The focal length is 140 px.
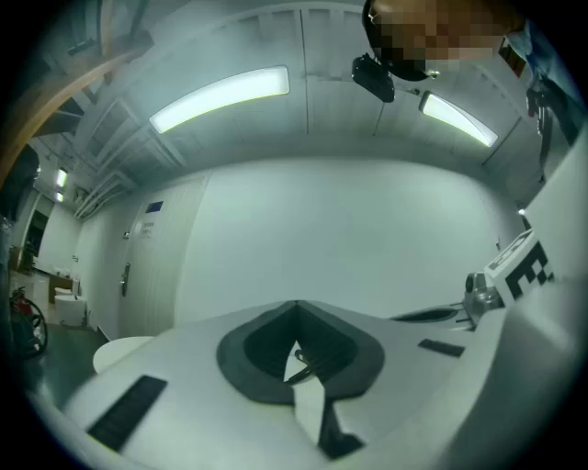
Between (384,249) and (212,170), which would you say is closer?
(384,249)

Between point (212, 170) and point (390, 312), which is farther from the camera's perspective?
point (212, 170)

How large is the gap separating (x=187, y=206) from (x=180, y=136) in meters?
0.714

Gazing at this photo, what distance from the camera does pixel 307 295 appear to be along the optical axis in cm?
61.3

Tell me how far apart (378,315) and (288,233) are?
0.605 meters

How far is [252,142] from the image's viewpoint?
0.986 metres

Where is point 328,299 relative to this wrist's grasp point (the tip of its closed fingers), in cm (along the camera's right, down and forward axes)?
(14.5, 25.3, 48.9)

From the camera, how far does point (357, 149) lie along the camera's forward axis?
2.933ft

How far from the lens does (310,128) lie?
3.237ft

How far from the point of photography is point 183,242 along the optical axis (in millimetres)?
742

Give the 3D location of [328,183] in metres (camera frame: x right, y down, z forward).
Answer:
(0.200, -0.308, 0.801)

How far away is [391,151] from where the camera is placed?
0.883 m

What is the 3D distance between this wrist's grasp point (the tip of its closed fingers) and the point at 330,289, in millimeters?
566

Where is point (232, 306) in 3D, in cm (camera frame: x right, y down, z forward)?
(-31.4, 36.5, 61.6)

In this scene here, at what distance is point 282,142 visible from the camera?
955 millimetres

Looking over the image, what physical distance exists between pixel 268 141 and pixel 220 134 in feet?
1.512

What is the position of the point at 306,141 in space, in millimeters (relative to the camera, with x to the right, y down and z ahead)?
(83, -704, 943)

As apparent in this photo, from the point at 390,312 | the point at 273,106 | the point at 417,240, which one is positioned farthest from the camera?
the point at 273,106

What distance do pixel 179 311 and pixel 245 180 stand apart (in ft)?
3.002

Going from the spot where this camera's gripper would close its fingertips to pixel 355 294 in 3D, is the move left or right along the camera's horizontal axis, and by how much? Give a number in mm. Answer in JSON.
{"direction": "right", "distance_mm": 273}

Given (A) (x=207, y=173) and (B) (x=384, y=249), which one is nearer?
(B) (x=384, y=249)

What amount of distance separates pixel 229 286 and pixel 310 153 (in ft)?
3.225

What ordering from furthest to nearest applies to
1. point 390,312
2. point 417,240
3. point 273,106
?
1. point 273,106
2. point 417,240
3. point 390,312

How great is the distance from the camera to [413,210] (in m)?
0.710

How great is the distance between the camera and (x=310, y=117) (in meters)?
0.904

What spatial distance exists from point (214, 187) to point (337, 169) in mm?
841

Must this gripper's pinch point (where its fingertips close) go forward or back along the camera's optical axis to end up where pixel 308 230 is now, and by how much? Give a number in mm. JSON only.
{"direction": "forward", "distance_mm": 602}
